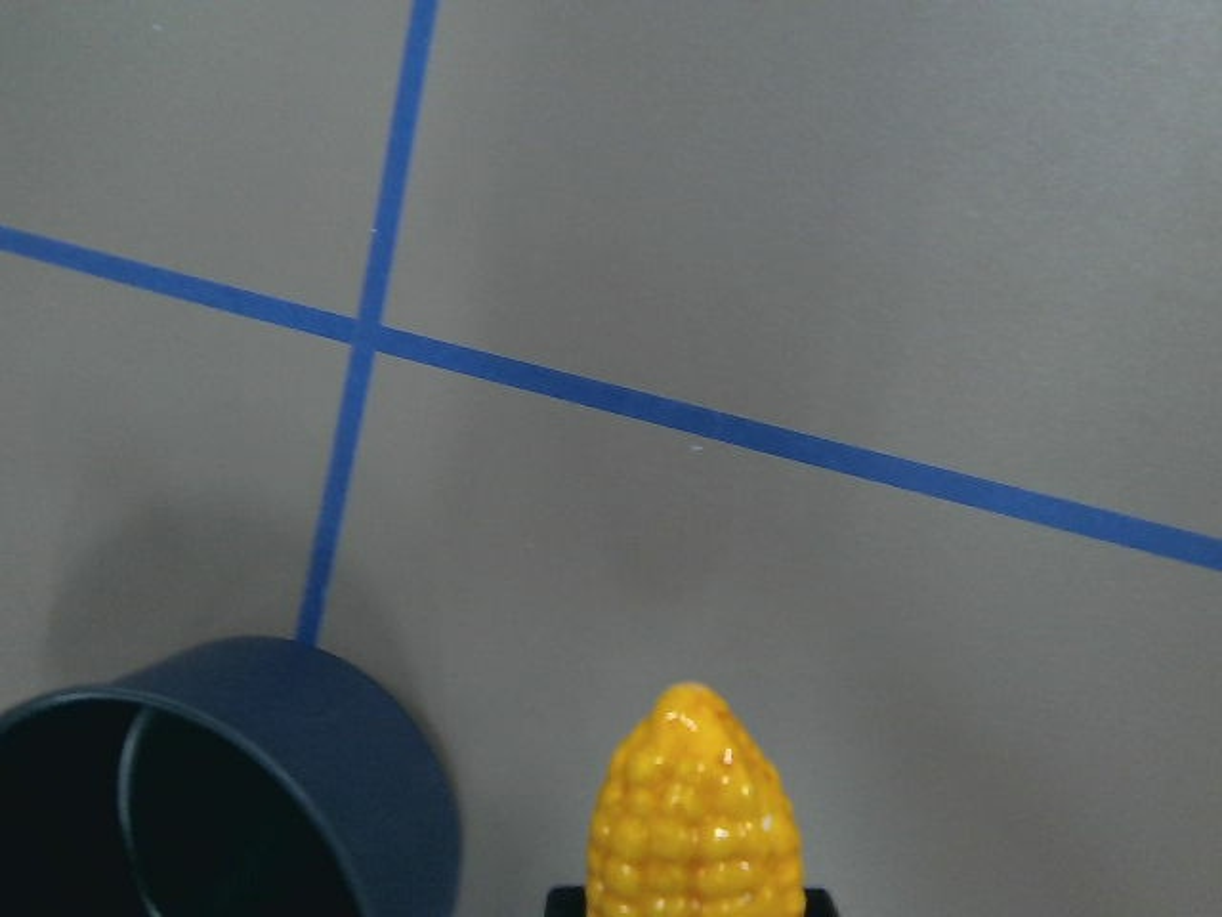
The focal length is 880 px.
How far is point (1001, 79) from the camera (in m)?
0.29
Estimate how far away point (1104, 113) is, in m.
0.29
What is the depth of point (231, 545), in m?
0.36
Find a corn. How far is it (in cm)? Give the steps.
Position in the image: (692, 812)
Edges: (598, 799), (789, 799)
Apparent size = 789 − 598 = 191 px
Real size ≈ 3.4 cm
Distance from the camera = focal length × real size ÷ apparent size = 880 × 3.4 ÷ 191 = 15.7 cm
